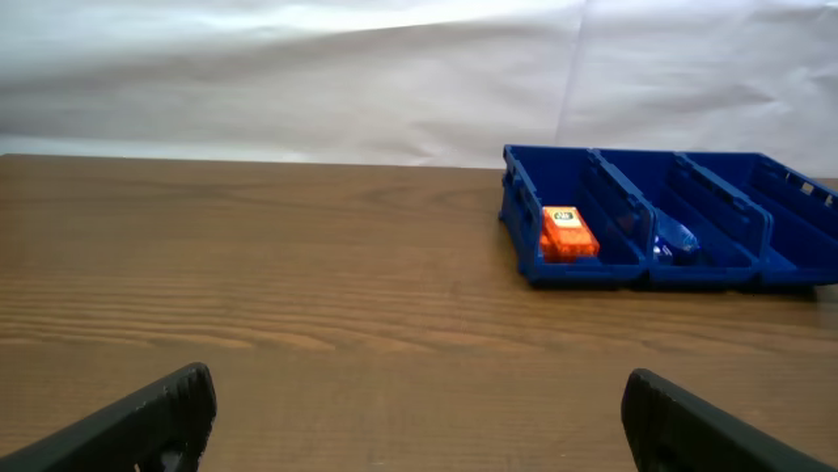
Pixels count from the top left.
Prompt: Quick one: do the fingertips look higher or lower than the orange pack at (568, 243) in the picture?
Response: Lower

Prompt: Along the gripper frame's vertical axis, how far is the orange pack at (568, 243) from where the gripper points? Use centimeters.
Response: Down: 10cm

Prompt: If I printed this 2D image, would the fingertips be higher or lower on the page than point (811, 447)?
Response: Higher

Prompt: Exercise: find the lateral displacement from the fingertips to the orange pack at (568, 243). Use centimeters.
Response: Right: 12cm

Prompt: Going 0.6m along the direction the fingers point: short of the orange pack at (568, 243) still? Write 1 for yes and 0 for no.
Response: 0

